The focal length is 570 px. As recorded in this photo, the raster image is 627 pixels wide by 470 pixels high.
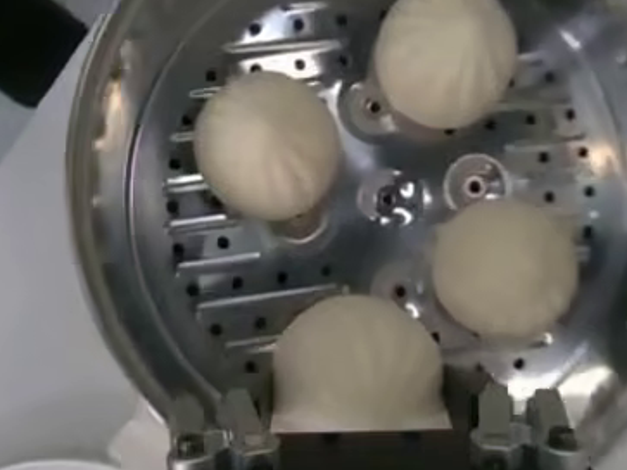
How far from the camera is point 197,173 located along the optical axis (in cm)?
31.3

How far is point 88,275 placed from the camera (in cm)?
24.4

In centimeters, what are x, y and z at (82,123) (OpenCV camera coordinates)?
(-9.9, -4.7, 25.1)

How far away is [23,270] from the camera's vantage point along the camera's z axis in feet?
1.501

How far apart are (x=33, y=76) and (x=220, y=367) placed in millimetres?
806

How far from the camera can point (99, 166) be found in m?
0.266

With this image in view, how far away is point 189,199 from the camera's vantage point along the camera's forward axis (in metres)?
0.313

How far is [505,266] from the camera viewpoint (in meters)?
0.272

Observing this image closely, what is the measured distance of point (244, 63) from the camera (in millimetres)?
312

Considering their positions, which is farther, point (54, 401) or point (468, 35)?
point (54, 401)

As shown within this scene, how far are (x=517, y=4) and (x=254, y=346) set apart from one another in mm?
232

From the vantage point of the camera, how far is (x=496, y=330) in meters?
0.278

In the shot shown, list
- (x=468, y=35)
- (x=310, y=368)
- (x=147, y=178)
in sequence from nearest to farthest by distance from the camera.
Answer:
(x=310, y=368) → (x=468, y=35) → (x=147, y=178)

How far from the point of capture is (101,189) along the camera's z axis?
0.873 ft

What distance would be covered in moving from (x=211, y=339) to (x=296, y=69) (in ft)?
0.501

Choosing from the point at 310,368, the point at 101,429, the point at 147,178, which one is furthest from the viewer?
the point at 101,429

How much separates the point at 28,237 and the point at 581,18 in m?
0.416

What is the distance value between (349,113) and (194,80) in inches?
3.33

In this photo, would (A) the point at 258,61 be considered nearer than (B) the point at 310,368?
No

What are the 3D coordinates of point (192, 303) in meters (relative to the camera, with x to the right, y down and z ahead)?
(-0.065, 0.037, 0.310)

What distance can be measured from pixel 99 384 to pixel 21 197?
15.9 cm

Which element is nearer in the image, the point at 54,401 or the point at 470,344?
the point at 470,344

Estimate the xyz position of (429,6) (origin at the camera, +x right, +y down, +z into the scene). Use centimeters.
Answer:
(5.4, -10.5, 26.4)
